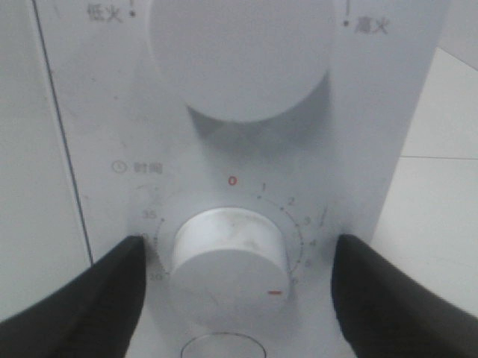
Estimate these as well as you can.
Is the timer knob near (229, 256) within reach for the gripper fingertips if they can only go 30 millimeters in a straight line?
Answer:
yes
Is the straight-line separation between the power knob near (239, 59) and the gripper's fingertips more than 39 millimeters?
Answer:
yes
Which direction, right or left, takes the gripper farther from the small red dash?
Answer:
left
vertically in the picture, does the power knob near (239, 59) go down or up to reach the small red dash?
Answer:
down
